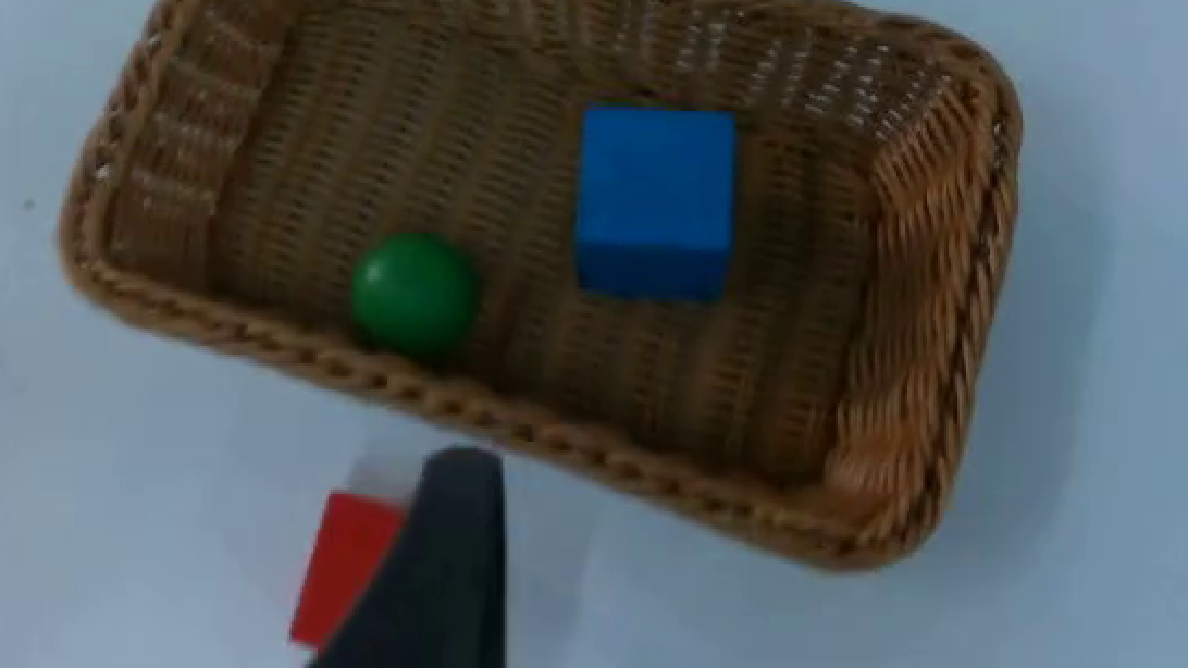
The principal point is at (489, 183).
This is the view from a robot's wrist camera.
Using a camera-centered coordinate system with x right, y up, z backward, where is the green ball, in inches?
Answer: (-0.9, -1.3, -17.2)
